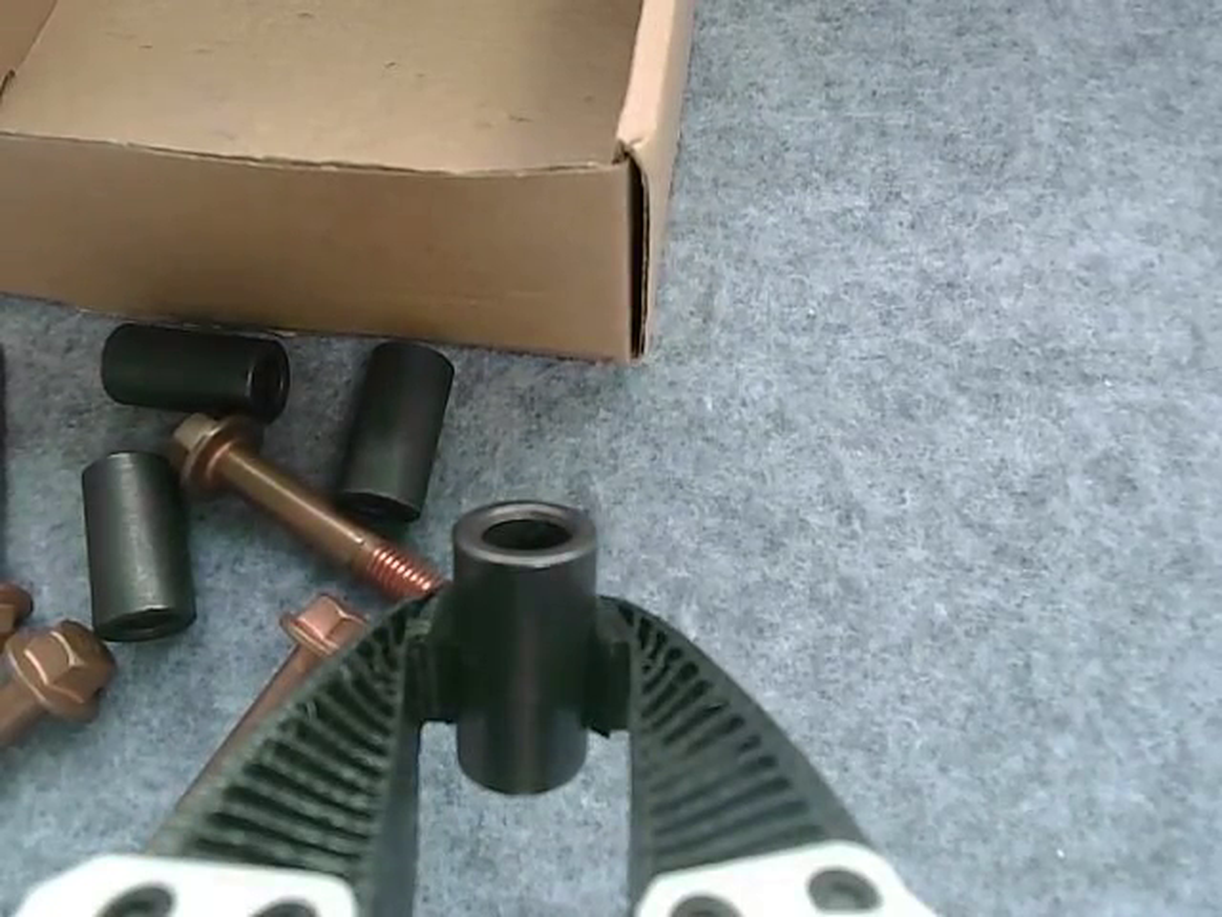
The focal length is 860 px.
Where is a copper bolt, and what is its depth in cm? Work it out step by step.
Pixel: (214, 453)
Opposite edges: (177, 432), (434, 569)
Size in pixels = √((434 − 177)² + (569 − 432)²) = 291 px
Physical size ≈ 5.9 cm
Depth = focal length × physical size / size in pixels = 860 × 5.9 / 291 = 17.4 cm
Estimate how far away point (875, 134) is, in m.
0.218
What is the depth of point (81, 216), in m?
0.157
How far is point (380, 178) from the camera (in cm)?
13.7
